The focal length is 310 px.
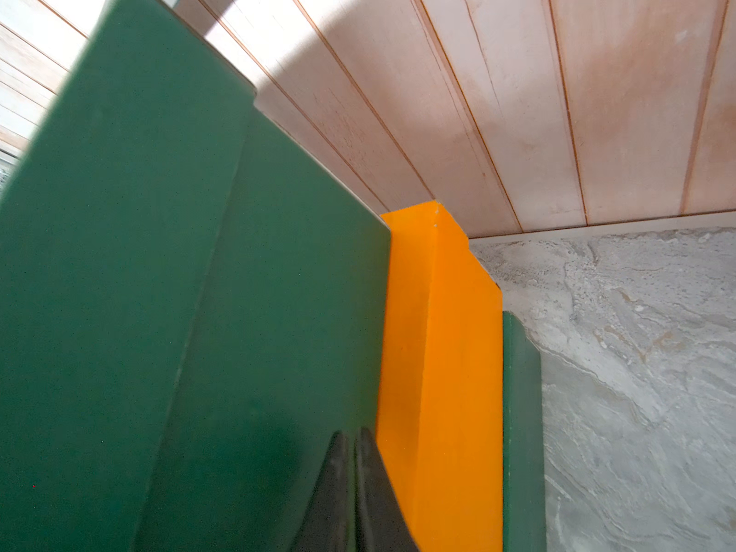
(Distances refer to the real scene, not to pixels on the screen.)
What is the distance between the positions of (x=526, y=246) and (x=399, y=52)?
9.33 inches

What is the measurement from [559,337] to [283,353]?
0.308m

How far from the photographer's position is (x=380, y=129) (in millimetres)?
323

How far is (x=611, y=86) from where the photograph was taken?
0.230 meters

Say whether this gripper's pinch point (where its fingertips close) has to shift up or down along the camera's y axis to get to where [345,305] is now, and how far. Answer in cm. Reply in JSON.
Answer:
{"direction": "up", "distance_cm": 3.9}

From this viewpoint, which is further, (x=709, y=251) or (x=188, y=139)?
(x=709, y=251)

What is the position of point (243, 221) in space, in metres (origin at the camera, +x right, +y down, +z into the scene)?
(-0.036, -0.015, 0.087)

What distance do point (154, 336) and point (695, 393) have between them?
355 mm

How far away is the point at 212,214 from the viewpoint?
0.261 ft

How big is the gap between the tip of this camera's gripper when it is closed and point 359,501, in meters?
0.028

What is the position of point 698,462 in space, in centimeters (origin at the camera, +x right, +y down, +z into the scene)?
(23.8, 12.5, 23.7)

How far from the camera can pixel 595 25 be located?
20.1 centimetres

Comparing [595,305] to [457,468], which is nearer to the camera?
[457,468]

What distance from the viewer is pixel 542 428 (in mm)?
288

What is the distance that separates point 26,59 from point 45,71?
0.63 inches

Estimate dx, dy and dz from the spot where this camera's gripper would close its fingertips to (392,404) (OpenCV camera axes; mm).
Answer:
(13, 0, 33)

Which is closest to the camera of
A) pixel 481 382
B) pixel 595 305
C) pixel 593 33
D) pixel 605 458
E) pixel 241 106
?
pixel 241 106

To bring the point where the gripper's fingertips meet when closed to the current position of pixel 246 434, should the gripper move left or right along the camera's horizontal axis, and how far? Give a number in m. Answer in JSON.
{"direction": "left", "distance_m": 0.028}

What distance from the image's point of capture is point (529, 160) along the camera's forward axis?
0.307m

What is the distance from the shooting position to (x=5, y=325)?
0.050m

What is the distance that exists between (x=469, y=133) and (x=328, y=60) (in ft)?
0.473

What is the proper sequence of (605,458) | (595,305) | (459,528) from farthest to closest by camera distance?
(595,305), (605,458), (459,528)

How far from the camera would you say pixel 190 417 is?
0.231 feet

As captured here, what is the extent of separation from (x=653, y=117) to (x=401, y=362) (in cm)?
27.1

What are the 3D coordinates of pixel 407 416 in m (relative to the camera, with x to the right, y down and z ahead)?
(0.015, 0.052, 0.125)

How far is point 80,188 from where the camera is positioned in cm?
5.9

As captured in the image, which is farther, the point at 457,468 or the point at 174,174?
the point at 457,468
